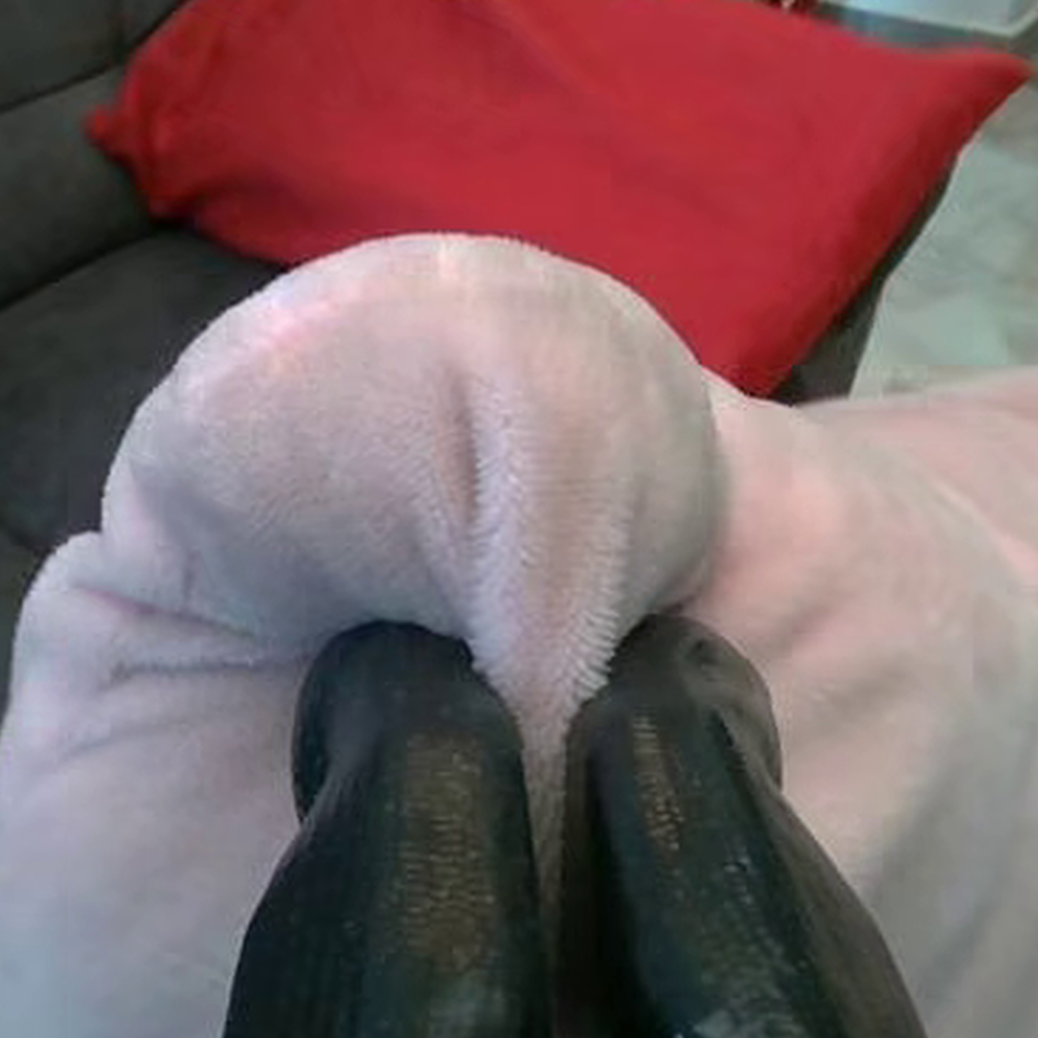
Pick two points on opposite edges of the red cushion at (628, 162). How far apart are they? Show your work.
Actual span ~ 58.9 cm
Edges: (146, 45), (900, 228)
Span in the image = sqrt((900 - 146)**2 + (228 - 45)**2) = 776 px
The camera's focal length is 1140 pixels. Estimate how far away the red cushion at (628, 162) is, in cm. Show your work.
Distance from the camera = focal length * actual span / span in the image = 1140 * 58.9 / 776 = 86.5 cm
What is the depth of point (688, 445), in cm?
9.3
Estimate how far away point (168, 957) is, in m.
0.110
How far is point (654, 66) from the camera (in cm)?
78.7
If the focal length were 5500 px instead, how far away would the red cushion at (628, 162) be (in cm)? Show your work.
Distance from the camera = focal length * actual span / span in the image = 5500 * 58.9 / 776 = 417.5 cm
